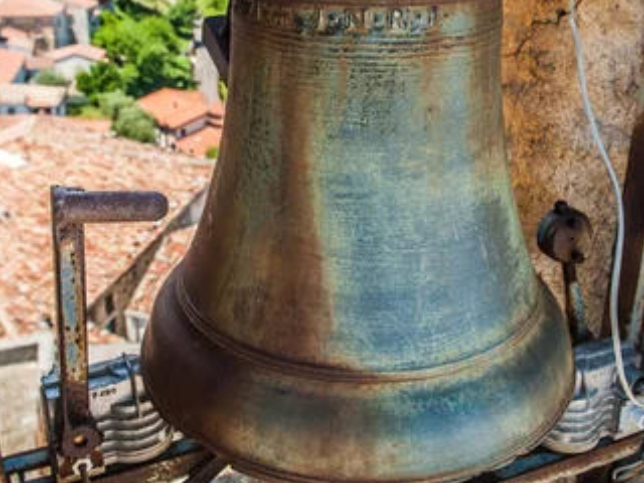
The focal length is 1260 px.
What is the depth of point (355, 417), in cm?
117.3
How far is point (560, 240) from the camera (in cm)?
151.6
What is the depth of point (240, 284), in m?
1.252
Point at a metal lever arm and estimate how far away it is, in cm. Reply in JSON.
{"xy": [73, 298], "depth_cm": 126.5}
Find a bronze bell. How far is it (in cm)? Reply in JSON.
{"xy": [361, 218], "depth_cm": 119.5}
